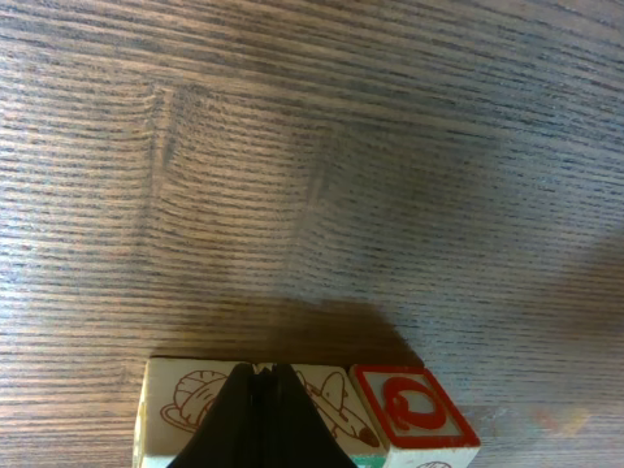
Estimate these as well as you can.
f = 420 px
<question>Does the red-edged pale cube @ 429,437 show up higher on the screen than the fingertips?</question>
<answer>No.</answer>
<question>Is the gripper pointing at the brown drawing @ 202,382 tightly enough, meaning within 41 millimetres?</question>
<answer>Yes.</answer>
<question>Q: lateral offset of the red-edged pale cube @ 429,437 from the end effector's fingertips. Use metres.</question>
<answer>Right by 0.04 metres.</answer>
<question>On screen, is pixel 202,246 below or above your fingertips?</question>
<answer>In the 2D image, pixel 202,246 is above the fingertips.</answer>
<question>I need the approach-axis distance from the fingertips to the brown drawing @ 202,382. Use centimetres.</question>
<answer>About 1 centimetre.</answer>
